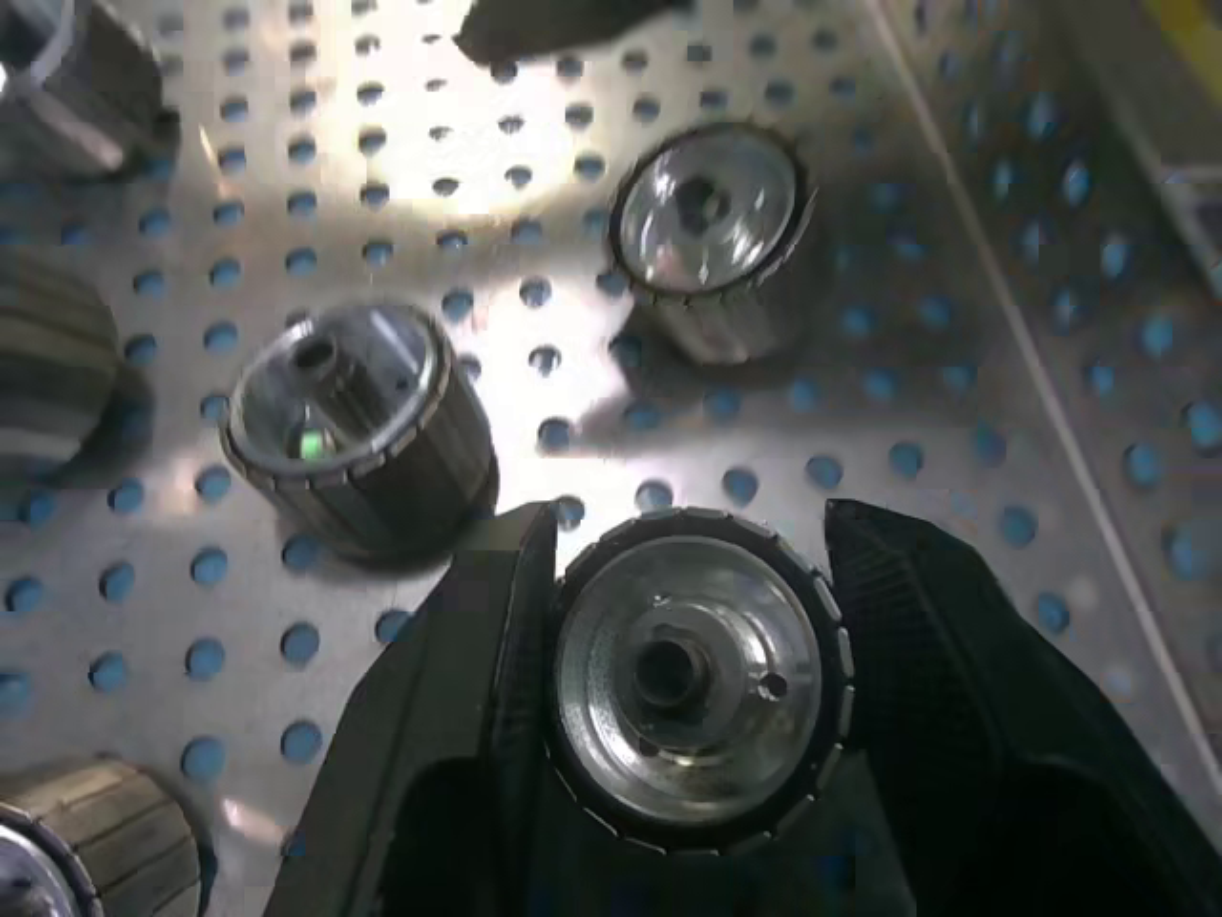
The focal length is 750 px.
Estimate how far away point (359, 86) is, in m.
0.166
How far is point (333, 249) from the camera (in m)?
0.150
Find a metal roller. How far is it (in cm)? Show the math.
Pixel: (358, 425)
Edges: (271, 343), (470, 509)
Size in pixels = sqrt((470 - 271)^2 + (509 - 343)^2) = 259 px
Actual size: about 4.0 cm
Distance = focal length * actual size / size in pixels = 750 * 4.0 / 259 = 11.6 cm
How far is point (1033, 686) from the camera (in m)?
0.065
